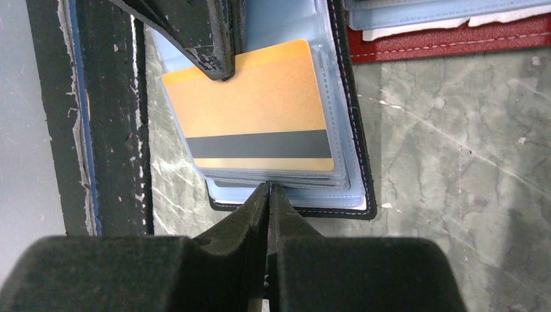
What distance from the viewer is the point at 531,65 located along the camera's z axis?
0.330 feet

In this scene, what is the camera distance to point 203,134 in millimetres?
152

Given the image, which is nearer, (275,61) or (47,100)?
(275,61)

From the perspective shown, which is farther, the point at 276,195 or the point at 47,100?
the point at 47,100

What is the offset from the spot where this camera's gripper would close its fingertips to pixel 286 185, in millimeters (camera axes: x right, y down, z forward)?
(9, -3, -5)

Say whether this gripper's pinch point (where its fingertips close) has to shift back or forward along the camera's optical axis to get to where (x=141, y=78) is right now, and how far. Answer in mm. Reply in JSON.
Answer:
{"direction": "forward", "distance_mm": 41}

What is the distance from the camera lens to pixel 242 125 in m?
0.136

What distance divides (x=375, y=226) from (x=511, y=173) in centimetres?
6.0

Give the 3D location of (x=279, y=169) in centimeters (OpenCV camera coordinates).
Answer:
(-0.1, 0.8, 14.0)

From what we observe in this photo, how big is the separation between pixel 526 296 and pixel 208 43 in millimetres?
167

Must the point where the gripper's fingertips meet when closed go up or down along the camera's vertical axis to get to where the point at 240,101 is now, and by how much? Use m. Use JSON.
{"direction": "up", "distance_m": 0.043}

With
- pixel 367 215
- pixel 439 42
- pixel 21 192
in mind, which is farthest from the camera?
pixel 21 192

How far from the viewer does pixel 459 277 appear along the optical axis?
12.9cm

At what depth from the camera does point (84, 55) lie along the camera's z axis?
0.684 ft

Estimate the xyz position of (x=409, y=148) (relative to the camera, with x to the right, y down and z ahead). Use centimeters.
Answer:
(5.7, -0.3, 12.5)

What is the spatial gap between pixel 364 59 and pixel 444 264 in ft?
0.348

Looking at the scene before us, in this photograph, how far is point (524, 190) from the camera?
110mm

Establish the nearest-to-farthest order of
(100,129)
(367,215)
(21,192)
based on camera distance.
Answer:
(367,215)
(100,129)
(21,192)

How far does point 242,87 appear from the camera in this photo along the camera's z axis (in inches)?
4.89

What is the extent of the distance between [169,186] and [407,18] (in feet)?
0.580

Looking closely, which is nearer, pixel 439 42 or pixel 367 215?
pixel 439 42

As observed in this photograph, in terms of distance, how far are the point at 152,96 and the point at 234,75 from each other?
95 millimetres

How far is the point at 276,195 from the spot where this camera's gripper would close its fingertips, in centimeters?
2.7

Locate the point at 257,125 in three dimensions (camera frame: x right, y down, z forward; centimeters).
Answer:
(-1.1, -1.3, 13.2)

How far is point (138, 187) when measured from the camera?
0.217 meters

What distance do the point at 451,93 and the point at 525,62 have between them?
25 millimetres

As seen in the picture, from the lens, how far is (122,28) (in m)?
0.186
